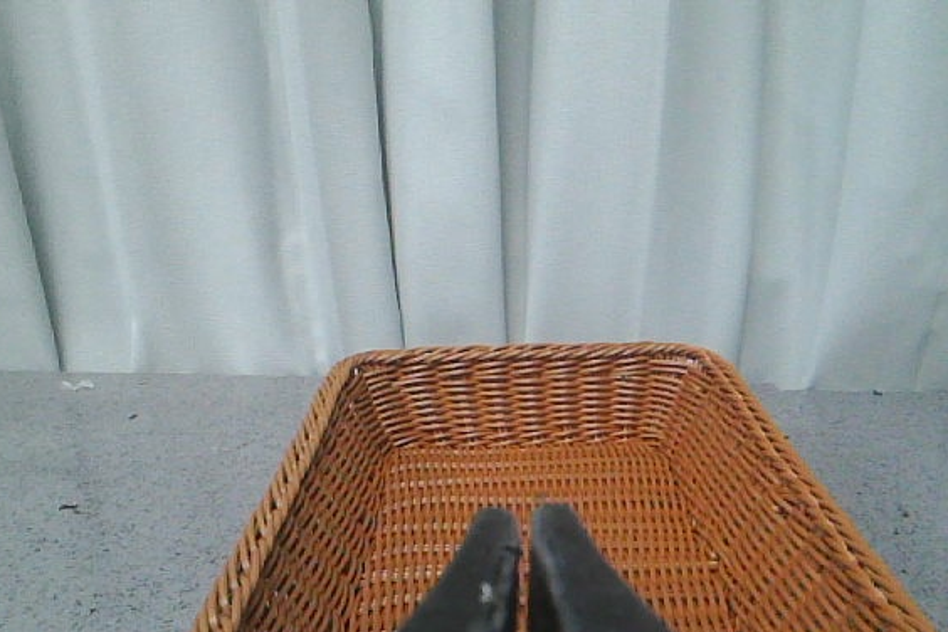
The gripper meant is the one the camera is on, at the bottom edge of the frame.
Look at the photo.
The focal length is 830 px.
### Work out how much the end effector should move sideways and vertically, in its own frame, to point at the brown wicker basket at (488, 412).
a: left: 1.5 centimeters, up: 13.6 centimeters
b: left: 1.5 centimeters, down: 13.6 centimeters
b

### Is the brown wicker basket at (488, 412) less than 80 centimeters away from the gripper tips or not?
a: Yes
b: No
a

